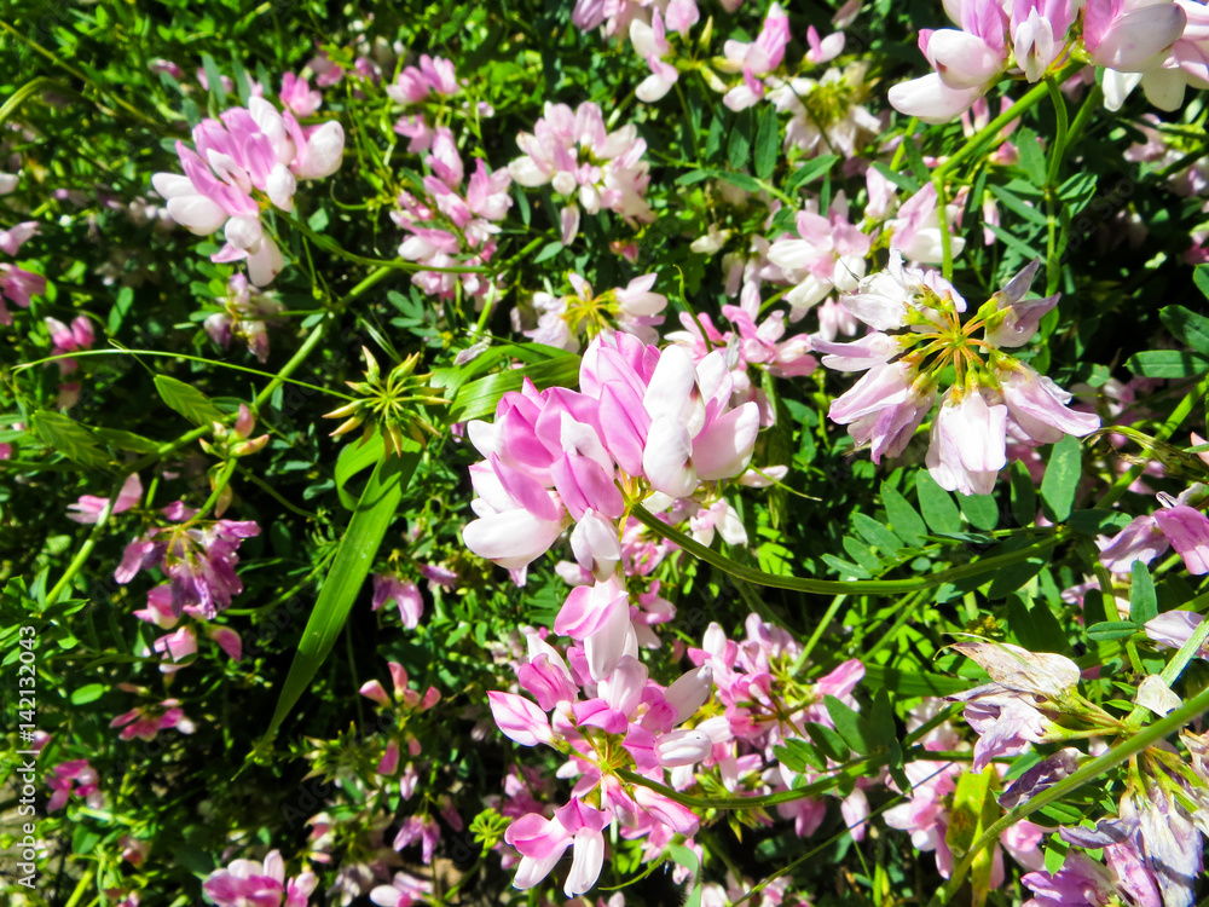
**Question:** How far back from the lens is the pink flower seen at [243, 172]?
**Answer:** About 12.5 cm

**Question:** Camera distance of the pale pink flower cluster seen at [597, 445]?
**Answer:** About 7.8 cm

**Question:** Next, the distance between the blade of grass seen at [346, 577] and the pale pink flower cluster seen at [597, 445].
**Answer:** About 4.9 cm

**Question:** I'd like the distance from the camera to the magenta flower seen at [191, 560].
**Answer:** About 13.8 cm

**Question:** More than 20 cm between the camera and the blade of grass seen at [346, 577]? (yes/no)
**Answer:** No

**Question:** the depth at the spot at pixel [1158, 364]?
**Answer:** About 11.4 cm

